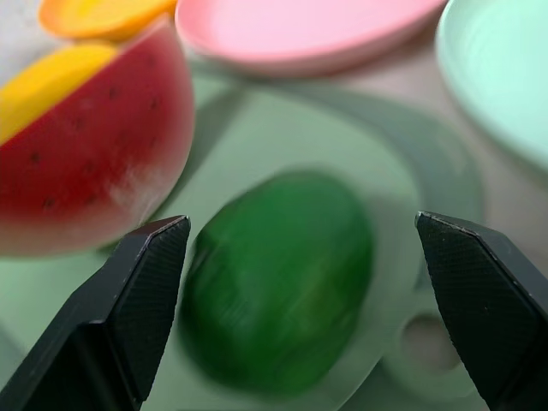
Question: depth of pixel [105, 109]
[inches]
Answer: 4.8 in

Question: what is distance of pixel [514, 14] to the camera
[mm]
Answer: 157 mm

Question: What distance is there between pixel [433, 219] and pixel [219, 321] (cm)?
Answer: 6.2 cm

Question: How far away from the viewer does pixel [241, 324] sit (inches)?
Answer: 3.2 in

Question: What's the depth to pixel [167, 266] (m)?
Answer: 0.083 m

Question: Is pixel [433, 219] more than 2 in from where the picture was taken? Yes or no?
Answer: Yes

